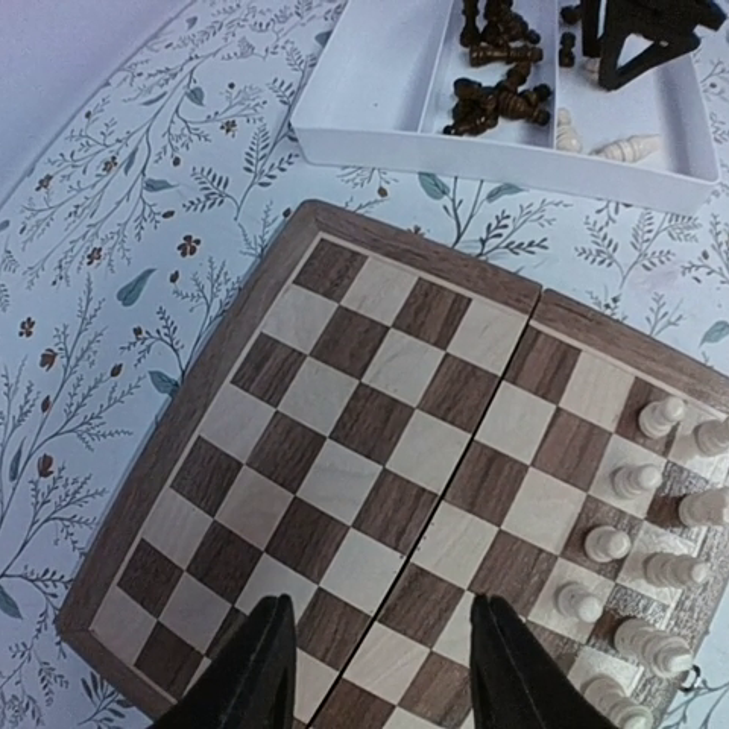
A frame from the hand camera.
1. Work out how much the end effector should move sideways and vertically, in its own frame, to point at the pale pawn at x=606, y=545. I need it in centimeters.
Aligning the claw with the pale pawn at x=606, y=545 in the gripper's frame takes 9.1 cm to the right and 6.2 cm down.
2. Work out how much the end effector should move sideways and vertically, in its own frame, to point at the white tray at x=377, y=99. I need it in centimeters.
It's 0.4 cm to the left and 10.7 cm up.
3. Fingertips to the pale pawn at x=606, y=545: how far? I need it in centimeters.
About 13.3 cm.
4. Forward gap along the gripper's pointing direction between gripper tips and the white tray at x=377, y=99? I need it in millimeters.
Estimated 322 mm.
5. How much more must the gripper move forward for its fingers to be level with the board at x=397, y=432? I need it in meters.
About 0.133 m, forward only.
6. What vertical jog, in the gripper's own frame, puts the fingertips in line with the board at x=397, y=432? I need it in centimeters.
The gripper's vertical error to the board at x=397, y=432, expressed in its own frame, is 4.4 cm down.
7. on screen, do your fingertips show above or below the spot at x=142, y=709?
The fingertips appear above the spot at x=142, y=709 in the shot.
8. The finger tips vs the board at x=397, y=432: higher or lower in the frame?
The finger tips are lower in the frame.
